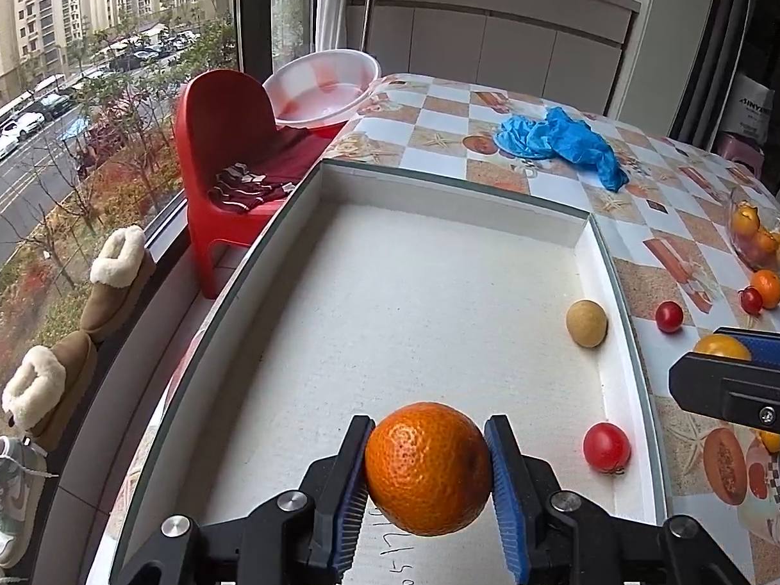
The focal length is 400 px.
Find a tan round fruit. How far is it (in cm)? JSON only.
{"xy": [587, 323], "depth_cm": 21.5}
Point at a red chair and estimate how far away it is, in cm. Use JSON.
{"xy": [228, 157], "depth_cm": 75.5}
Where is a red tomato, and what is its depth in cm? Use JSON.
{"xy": [606, 446], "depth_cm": 16.5}
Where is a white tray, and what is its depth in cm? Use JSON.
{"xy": [459, 195], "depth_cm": 27.7}
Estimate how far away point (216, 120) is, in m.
0.69
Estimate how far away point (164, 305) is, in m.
0.76
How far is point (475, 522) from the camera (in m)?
0.15
